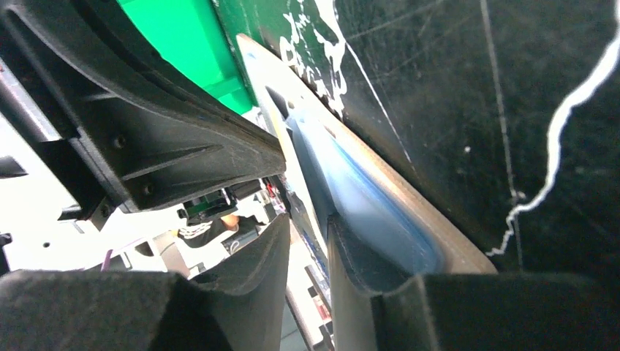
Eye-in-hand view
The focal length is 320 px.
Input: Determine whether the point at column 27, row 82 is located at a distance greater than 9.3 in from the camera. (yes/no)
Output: No
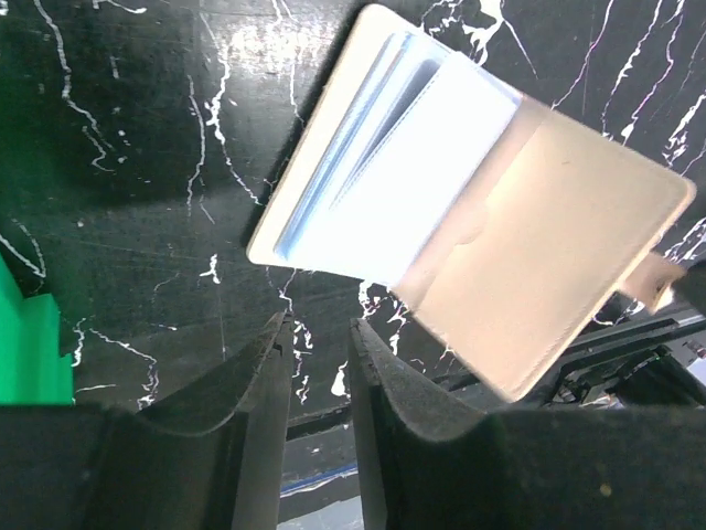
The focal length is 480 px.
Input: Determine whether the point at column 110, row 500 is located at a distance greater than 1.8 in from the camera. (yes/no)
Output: No
